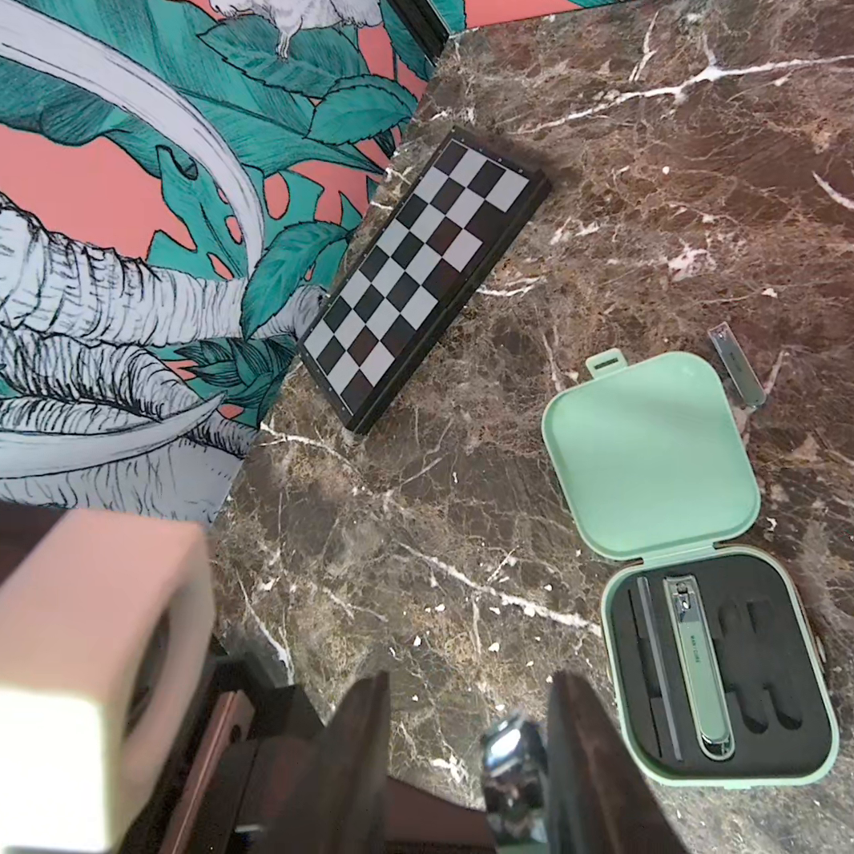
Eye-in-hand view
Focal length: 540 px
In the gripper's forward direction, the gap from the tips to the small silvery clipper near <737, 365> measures 25.9 cm.
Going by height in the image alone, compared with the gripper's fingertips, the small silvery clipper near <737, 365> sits higher.
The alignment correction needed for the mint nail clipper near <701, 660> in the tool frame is 13.0 cm right and 17.3 cm down.
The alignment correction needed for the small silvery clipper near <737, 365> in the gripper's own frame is 17.5 cm right and 5.7 cm down.
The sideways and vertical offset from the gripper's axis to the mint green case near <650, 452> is 10.7 cm right and 8.6 cm down.
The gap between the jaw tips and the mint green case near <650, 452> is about 24.9 cm.
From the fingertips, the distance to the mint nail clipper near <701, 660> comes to 26.0 cm.
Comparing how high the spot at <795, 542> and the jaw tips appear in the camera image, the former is higher.
